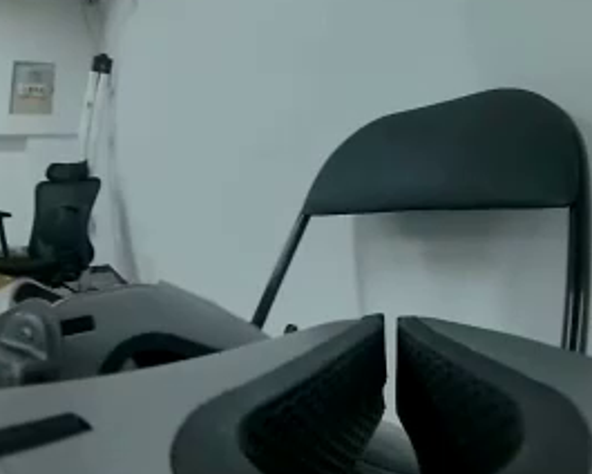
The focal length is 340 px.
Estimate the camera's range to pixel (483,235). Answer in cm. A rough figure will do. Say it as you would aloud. forty-nine centimetres
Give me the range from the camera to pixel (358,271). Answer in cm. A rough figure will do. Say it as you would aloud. seventy-three centimetres
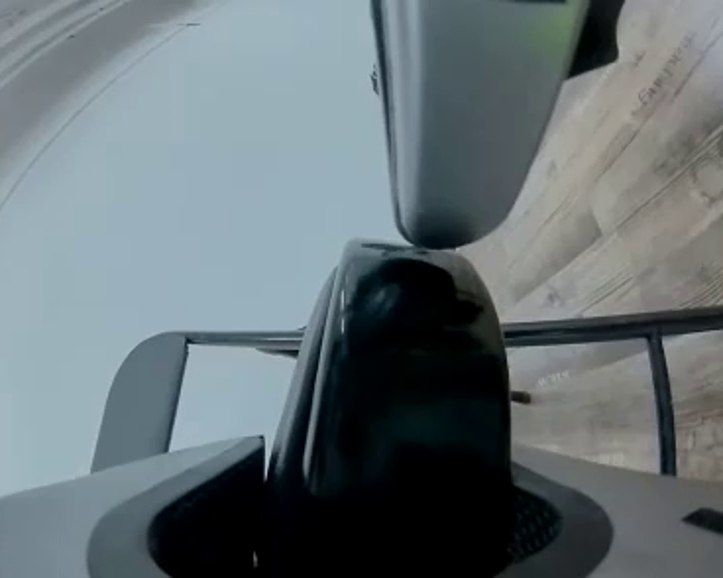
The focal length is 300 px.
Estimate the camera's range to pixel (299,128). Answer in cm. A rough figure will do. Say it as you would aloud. one hundred thirty-seven centimetres
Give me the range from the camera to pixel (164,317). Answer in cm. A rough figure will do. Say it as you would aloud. eighty-four centimetres
